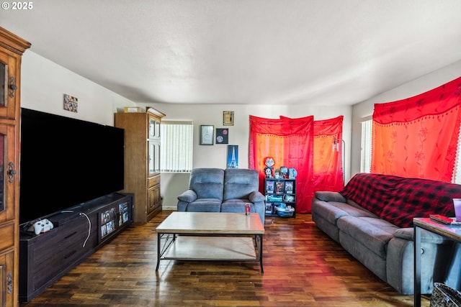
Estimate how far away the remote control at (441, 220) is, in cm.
150.8
